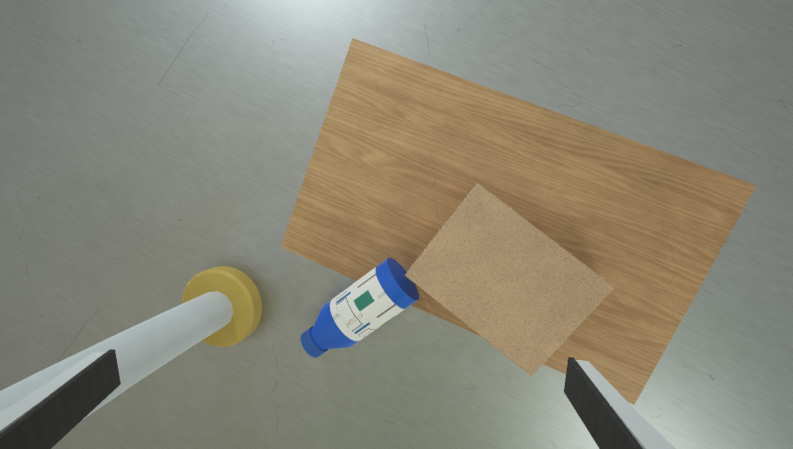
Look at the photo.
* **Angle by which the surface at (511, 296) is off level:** 0°
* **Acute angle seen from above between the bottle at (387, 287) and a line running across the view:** 38°
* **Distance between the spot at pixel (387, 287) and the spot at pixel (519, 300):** 0.12 m
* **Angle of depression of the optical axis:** 78°
